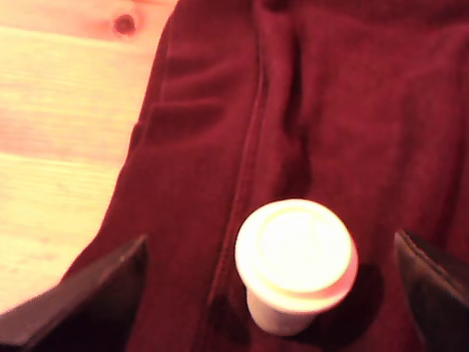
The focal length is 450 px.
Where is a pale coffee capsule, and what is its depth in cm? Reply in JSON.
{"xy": [295, 264], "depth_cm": 13.2}
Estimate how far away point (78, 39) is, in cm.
27.0
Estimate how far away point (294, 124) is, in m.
0.225
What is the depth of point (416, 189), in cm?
20.0
